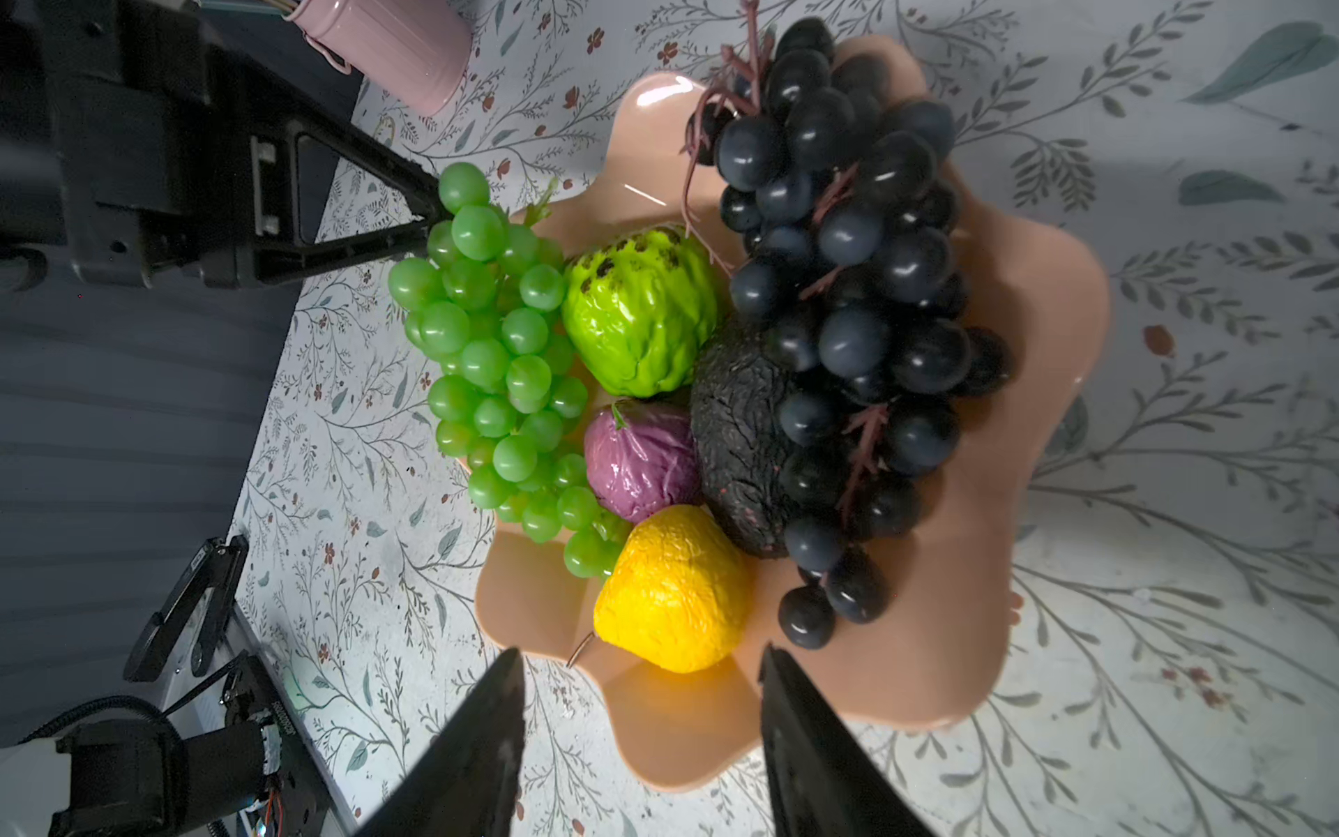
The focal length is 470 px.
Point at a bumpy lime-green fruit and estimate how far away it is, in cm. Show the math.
Pixel: (639, 306)
Edges: (573, 343), (715, 288)
Apparent span = √((715 − 573)² + (343 − 288)²) = 152 px
Actual span ≈ 6.0 cm
Distance = focal length × actual span ÷ apparent span = 470 × 6.0 ÷ 152 = 18.6 cm
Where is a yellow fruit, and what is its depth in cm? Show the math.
Pixel: (676, 597)
Edges: (648, 660), (715, 524)
Apparent span = √((715 − 648)² + (660 − 524)²) = 152 px
Actual span ≈ 5.1 cm
Distance = focal length × actual span ÷ apparent span = 470 × 5.1 ÷ 152 = 15.8 cm
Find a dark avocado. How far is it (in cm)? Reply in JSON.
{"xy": [741, 385], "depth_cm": 16.7}
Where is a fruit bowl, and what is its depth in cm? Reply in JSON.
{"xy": [909, 669], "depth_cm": 12.5}
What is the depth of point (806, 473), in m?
0.141
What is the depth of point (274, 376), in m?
0.560
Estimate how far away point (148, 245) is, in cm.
12.6
